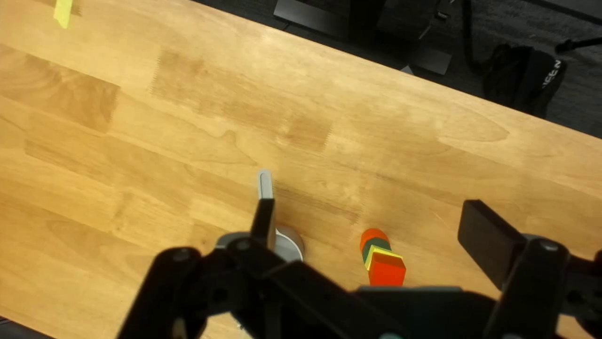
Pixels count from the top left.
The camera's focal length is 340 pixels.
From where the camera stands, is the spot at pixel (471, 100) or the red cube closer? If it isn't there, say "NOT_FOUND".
It's the red cube.
